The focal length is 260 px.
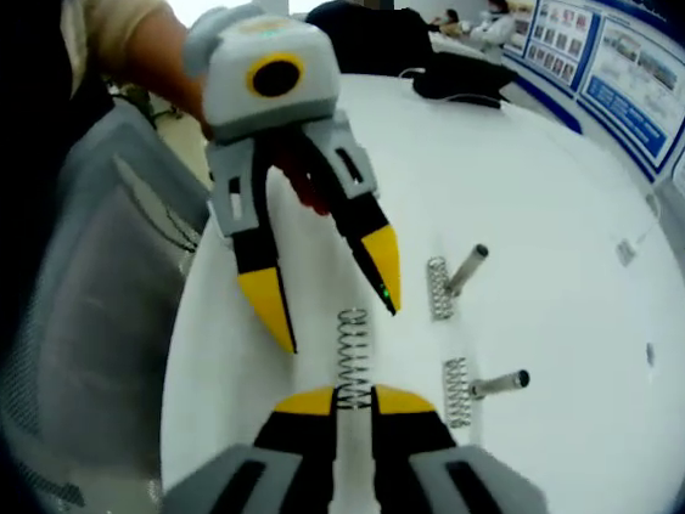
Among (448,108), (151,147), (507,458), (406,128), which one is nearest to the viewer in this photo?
(507,458)

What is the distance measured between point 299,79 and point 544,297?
0.895 feet

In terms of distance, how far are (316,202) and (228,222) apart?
7.1 cm

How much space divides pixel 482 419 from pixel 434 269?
0.435 feet

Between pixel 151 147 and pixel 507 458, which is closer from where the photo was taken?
pixel 507 458

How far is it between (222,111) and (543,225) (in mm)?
348

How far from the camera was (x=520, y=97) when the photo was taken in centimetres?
219.6

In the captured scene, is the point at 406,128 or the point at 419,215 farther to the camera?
the point at 406,128

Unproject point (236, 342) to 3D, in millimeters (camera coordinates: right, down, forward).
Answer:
(-81, 64, 176)

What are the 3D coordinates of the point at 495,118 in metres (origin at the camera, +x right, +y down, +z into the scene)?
(0.328, -0.308, 0.426)

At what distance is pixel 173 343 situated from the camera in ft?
0.57

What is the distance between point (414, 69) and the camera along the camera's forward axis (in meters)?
0.40

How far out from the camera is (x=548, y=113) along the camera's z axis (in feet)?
5.88

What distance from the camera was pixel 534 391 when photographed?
0.15 m

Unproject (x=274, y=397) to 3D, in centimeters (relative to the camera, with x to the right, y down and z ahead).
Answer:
(-4.9, 9.7, 15.4)

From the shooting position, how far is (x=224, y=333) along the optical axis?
0.589 ft

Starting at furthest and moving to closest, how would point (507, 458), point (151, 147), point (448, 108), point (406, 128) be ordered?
1. point (448, 108)
2. point (406, 128)
3. point (151, 147)
4. point (507, 458)

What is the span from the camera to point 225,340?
17.6 centimetres

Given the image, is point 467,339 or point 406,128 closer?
point 467,339

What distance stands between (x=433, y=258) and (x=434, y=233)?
0.04 metres

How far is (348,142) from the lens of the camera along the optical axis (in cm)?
14.5

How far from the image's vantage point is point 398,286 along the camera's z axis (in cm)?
13.8

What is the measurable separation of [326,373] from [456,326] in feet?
0.35
